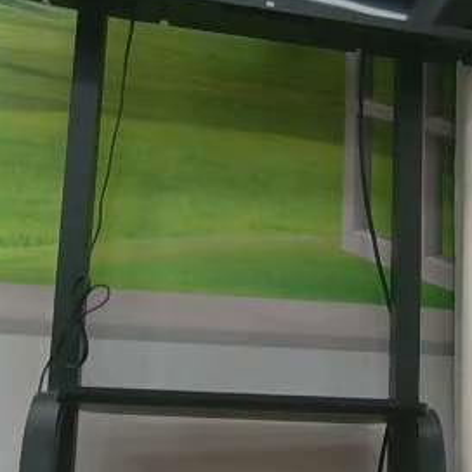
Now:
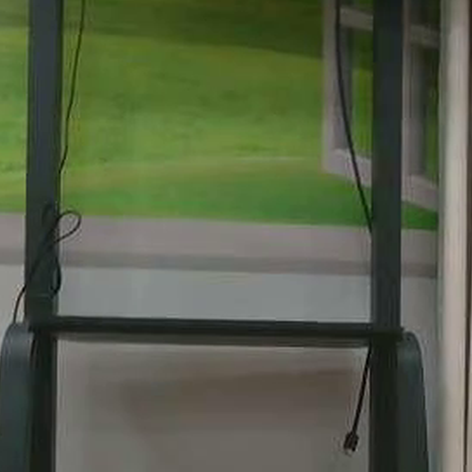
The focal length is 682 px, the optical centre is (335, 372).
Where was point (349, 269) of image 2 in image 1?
[369, 346]
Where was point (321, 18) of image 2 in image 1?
[344, 108]
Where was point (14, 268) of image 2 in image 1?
[41, 338]
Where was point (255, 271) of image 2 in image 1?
[276, 346]
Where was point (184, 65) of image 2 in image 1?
[213, 149]
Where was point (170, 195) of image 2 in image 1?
[195, 271]
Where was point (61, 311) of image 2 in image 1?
[85, 382]
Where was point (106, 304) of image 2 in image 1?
[128, 376]
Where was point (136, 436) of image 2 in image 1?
out of view
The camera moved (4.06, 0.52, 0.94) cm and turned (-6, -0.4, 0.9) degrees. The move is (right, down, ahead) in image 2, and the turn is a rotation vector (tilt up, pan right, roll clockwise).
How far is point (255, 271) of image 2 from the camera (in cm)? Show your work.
In image 1: (276, 346)
Lens distortion: small
Without the rotation = (276, 346) rotated by (6, 0.4, -0.9) degrees = (279, 275)
Disparity in x = 279 - 255 = 24 px
Pixels from centre = 279 - 335 = -56 px
Depth = (focal length * move right - pixels from centre * move ahead) / disparity = (682 * 4.06 - (-56) * 0.94) / 24 = (2768.92 - (-52.64)) / 24 = 2821.56 / 24 = 117.6 cm
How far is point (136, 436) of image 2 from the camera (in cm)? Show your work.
In image 1: out of view, so can't triangulate
Depth by eye ≈ 112.6 cm
